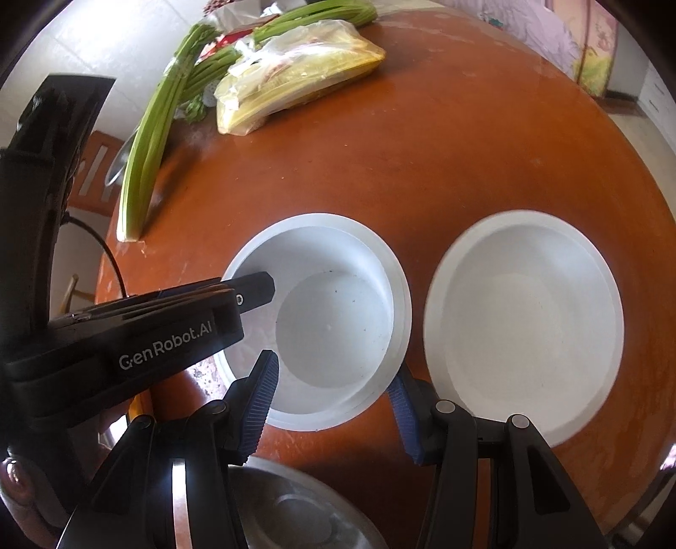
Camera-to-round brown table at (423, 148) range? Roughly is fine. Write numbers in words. seven inches
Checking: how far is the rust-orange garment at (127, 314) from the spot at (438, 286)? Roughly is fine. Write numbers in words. not in frame
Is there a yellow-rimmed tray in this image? nope
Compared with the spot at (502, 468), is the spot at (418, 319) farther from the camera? yep
